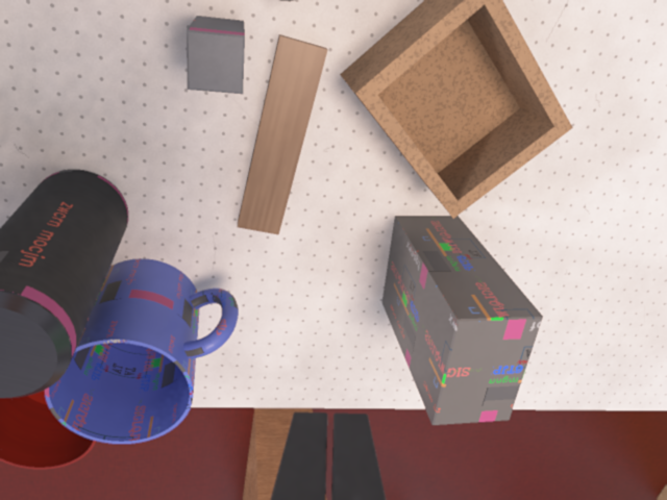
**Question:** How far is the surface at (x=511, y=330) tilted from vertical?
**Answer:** 90 degrees.

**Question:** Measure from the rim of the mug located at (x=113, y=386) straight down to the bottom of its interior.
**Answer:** 8.2 cm.

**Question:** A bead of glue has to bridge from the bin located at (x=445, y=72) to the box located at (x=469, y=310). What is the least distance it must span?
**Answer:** 2.0 cm.

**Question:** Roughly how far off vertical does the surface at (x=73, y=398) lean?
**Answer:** 1 degree.

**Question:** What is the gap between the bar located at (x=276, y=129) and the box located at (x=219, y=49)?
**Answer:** 1.6 cm.

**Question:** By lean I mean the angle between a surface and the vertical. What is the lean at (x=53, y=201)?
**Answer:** 0 degrees.

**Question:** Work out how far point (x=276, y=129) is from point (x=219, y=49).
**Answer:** 8.1 cm.

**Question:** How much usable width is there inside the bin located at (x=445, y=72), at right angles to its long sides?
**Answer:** 6.4 cm.

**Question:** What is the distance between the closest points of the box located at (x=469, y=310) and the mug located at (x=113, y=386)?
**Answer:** 10.3 cm.

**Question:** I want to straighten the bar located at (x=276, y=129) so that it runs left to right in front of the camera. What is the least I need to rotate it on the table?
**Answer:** 74 degrees.

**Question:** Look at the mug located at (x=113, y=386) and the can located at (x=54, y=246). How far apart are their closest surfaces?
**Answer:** 1.3 cm.

